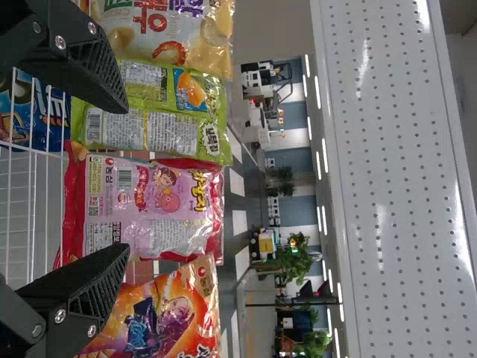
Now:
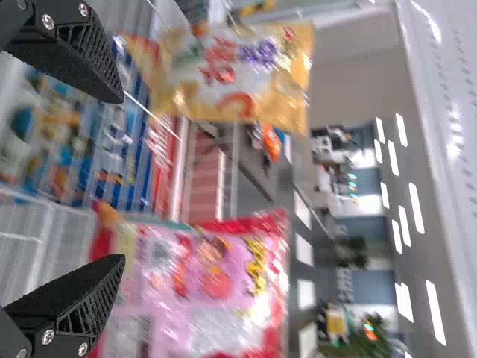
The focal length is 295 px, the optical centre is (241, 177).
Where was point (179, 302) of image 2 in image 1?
[141, 214]
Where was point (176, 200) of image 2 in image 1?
hidden
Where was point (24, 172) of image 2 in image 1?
out of view
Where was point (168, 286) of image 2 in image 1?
[132, 202]
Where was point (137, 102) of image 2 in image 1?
hidden
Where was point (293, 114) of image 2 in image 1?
[221, 62]
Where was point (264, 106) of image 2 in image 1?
[195, 55]
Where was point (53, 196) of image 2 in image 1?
[1, 140]
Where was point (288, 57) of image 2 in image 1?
[214, 8]
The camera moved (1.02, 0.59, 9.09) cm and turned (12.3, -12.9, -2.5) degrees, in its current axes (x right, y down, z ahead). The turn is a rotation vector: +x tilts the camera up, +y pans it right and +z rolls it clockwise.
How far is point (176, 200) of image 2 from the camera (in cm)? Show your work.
Same point in image 1: hidden, so can't triangulate
Depth by eye ≈ 44.5 cm
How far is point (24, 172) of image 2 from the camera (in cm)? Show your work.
Same point in image 1: out of view, so can't triangulate
Depth by eye ≈ 39.2 cm
